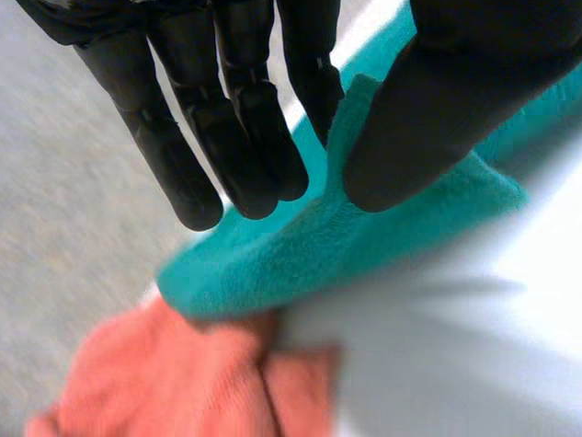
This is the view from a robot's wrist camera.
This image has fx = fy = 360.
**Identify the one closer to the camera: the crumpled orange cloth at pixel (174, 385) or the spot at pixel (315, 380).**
the spot at pixel (315, 380)

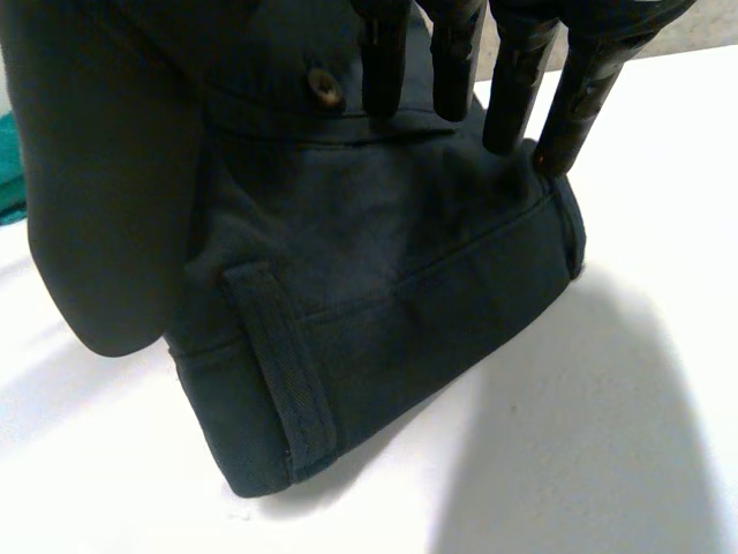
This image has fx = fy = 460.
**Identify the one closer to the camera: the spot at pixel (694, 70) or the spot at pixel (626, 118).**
the spot at pixel (626, 118)

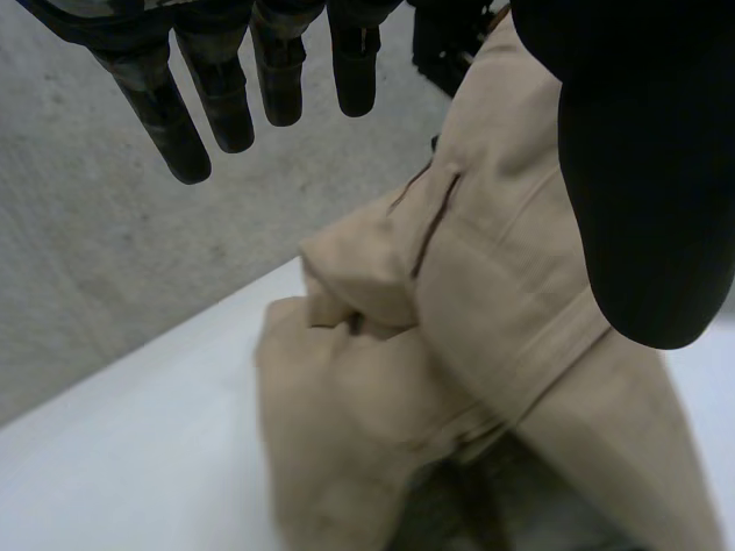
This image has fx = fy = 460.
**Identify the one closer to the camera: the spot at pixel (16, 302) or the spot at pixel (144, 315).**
the spot at pixel (16, 302)

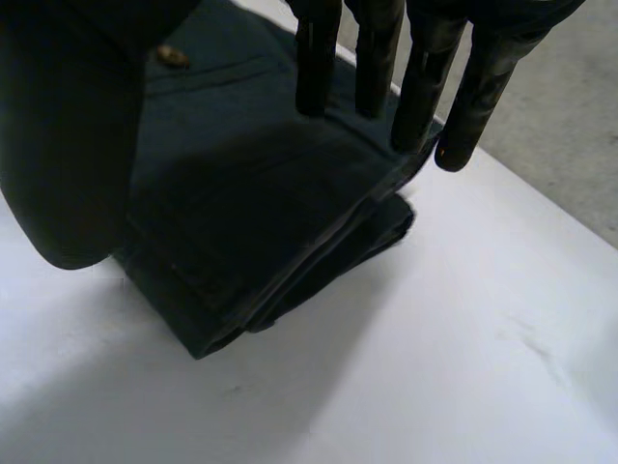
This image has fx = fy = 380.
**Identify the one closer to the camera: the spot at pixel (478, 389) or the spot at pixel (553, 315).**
the spot at pixel (478, 389)

